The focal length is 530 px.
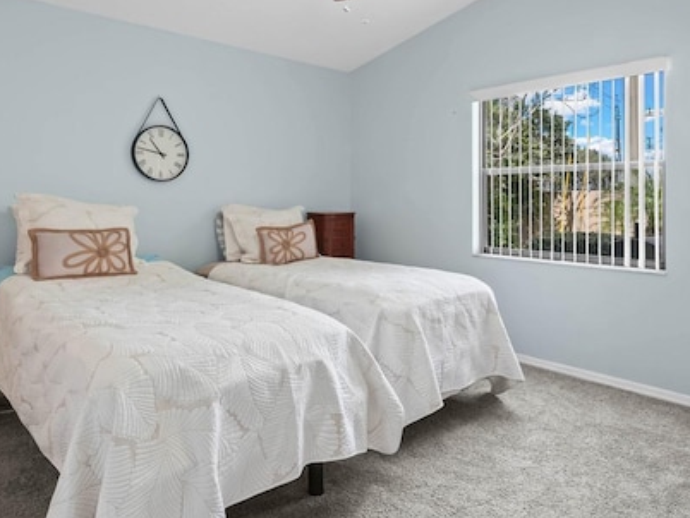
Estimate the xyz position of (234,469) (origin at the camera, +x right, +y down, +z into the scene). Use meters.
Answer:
(-0.35, 0.67, 1.73)

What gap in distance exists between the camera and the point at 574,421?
9.41ft

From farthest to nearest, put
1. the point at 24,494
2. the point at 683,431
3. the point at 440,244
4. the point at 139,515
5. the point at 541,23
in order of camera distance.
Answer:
the point at 440,244 > the point at 541,23 > the point at 683,431 > the point at 24,494 > the point at 139,515

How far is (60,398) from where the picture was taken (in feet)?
5.89

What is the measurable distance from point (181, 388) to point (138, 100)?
2.75 meters

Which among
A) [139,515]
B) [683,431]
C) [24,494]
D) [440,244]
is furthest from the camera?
[440,244]

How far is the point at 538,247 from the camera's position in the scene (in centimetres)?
377

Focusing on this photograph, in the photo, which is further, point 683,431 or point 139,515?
point 683,431

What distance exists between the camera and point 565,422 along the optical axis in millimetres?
2848

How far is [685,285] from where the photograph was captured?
3.07m

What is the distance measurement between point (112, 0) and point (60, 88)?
65cm

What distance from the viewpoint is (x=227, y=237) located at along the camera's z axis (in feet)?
13.1

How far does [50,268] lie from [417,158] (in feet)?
9.27

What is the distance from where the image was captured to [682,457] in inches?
97.0

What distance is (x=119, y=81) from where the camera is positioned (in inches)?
141

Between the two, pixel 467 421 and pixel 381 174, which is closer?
pixel 467 421

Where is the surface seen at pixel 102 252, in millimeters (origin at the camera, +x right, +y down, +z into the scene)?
(-1411, -41, 3073)

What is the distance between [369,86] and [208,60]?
1.49 meters

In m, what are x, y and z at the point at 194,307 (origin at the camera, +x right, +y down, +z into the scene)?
(-0.66, 0.21, 2.34)

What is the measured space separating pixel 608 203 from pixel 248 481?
2.80 metres

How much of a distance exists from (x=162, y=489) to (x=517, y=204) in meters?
3.12

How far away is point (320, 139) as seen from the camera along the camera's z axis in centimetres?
479

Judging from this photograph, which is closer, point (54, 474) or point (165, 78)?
point (54, 474)
